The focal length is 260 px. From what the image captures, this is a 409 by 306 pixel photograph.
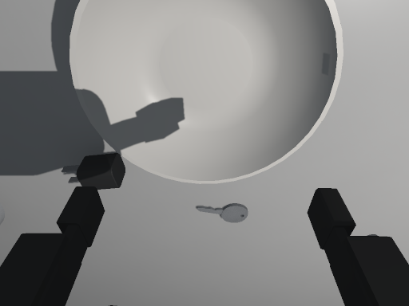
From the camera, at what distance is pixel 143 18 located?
0.15 meters

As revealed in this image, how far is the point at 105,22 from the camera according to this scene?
139mm

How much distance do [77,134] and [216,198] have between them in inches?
5.39

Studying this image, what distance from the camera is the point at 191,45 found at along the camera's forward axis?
0.544 ft

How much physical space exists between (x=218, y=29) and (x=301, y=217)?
0.690ft

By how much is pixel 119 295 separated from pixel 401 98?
42.1 cm

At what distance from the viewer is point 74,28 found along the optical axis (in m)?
0.13

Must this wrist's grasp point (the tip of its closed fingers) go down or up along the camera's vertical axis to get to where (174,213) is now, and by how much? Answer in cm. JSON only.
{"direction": "down", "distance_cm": 4.5}

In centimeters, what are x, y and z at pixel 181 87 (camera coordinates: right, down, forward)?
(-1.6, -4.6, 18.4)

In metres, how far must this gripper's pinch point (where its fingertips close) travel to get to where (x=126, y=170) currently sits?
0.15

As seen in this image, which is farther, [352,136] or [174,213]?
[174,213]

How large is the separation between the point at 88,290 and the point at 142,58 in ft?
1.19

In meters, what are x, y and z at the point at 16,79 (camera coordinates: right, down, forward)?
(-0.130, -0.051, 0.184)

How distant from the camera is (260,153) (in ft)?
0.62

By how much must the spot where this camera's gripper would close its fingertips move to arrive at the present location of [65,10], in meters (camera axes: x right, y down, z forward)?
(-0.083, -0.103, 0.057)

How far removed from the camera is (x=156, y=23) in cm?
15.7

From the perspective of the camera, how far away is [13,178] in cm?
24.3

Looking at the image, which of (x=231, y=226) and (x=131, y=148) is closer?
(x=131, y=148)

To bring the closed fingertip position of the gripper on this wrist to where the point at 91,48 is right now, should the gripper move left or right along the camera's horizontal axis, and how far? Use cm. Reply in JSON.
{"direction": "left", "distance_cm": 6.1}

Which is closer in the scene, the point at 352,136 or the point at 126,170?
the point at 352,136

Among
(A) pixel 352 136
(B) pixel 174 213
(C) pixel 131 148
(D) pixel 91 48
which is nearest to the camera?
(D) pixel 91 48

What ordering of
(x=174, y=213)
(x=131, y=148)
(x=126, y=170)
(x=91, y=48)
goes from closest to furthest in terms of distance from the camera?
1. (x=91, y=48)
2. (x=131, y=148)
3. (x=126, y=170)
4. (x=174, y=213)

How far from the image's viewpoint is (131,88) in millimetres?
175

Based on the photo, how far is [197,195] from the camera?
25.8cm

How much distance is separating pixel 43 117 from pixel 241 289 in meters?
0.34

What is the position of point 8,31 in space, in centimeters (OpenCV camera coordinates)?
(-12.2, -7.6, 16.4)
